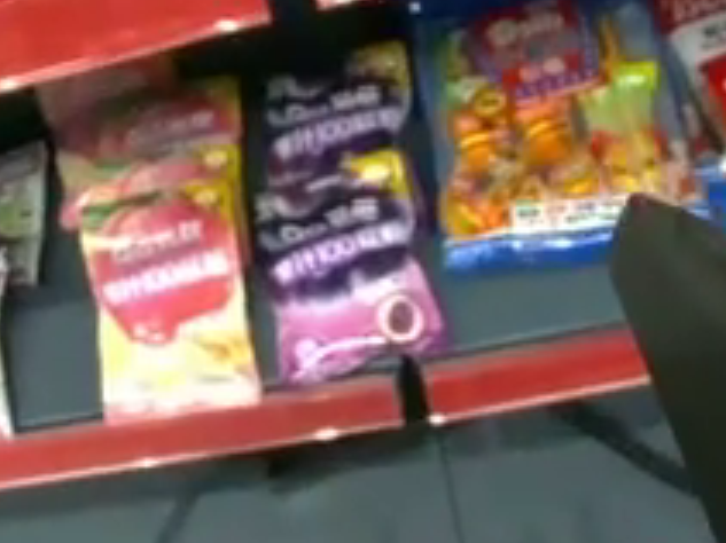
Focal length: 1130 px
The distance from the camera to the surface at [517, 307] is 76 cm.
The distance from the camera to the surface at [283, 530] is 113 cm.
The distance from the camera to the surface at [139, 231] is 79 cm.
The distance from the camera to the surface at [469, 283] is 77 cm.
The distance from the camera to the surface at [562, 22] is 82 cm.
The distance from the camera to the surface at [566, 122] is 79 cm.
